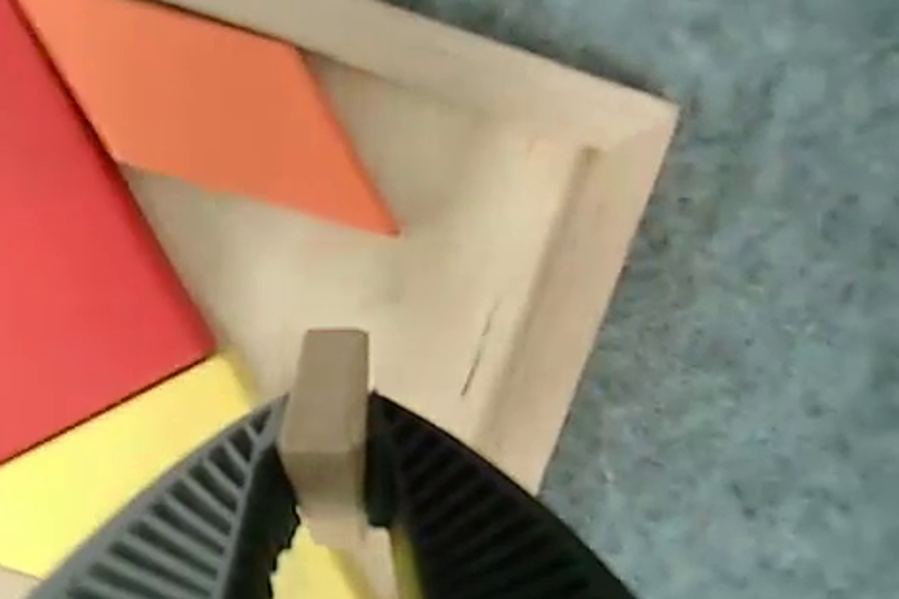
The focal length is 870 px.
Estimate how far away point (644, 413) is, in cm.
15.6
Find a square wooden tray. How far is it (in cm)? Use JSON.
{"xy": [306, 14], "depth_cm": 13.6}
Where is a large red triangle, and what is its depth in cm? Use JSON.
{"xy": [12, 267], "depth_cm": 14.4}
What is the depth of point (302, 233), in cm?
15.0
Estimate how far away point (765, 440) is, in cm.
15.7
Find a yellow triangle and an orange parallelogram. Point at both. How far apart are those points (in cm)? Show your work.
Yellow triangle: at (108, 486), depth: about 15.1 cm
Orange parallelogram: at (204, 102), depth: about 13.9 cm
Difference in the image plane: about 6.7 cm
Depth difference = 15.1 - 13.9 = 1.2 cm
Total distance = sqrt(difference in the image plane^2 + depth difference^2) = sqrt(6.7^2 + 1.2^2) = 6.8 cm
